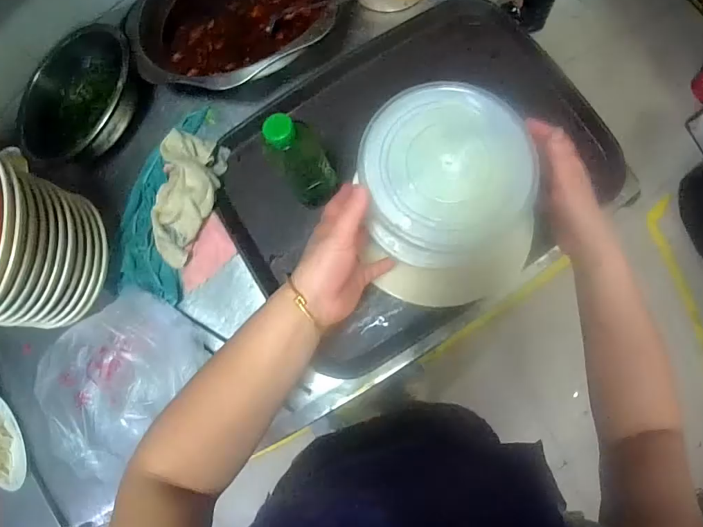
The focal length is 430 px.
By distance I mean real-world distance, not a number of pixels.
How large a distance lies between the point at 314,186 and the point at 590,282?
0.334 m

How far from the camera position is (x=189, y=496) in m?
0.292

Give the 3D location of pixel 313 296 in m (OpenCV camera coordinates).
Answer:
(-0.033, 0.030, 0.377)

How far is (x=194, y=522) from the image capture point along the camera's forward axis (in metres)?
0.285

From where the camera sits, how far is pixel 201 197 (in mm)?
564

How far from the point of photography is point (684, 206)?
123.1 centimetres

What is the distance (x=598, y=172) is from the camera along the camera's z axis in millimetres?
537

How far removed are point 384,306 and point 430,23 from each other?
443 millimetres

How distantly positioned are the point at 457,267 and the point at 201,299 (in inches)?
14.41

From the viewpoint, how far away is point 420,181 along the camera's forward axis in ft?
1.285

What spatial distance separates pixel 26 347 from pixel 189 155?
49.1 centimetres

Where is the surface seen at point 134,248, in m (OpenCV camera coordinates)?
(-0.329, -0.022, 0.589)

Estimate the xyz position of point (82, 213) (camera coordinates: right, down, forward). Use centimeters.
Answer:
(-37.4, -6.9, 50.5)

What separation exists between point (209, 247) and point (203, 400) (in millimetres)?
321

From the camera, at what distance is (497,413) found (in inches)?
49.53

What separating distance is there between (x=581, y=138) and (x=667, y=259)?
100.9cm

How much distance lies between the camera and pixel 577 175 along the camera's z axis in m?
0.348

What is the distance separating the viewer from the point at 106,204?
0.637m
